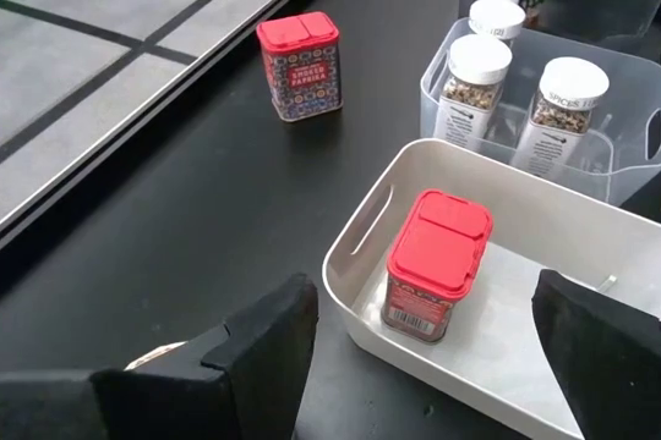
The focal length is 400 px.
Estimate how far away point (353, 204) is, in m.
0.343
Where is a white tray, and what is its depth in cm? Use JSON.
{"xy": [564, 232], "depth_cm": 27.9}
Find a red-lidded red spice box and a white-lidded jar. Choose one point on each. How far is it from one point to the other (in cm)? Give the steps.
Red-lidded red spice box: at (435, 257), depth ≈ 21.8 cm
White-lidded jar: at (480, 55), depth ≈ 28.6 cm
Offset across the image ≈ 14.6 cm
Depth offset = 28.6 - 21.8 = 6.8 cm
Straight-line distance = √(offset across the image² + depth offset²) = √(14.6² + 6.8²) = 16.1 cm
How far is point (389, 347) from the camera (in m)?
0.232
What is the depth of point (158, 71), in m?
1.522
